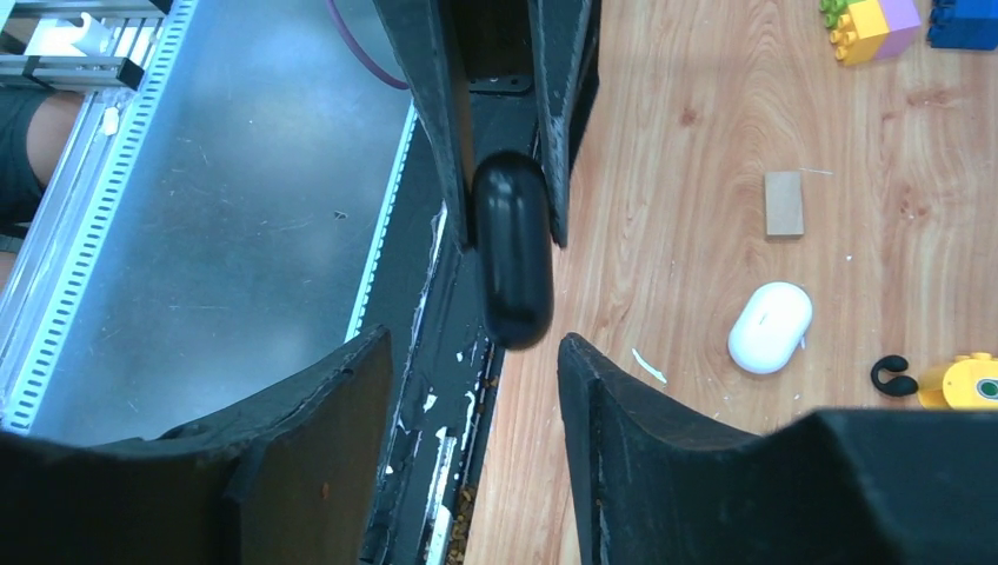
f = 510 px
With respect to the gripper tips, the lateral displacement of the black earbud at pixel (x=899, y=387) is 26.6 cm to the right.
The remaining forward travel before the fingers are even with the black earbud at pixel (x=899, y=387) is 7.1 cm.
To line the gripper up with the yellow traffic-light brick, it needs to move 27.4 cm to the right.
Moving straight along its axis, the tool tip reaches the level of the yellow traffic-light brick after 29.4 cm.
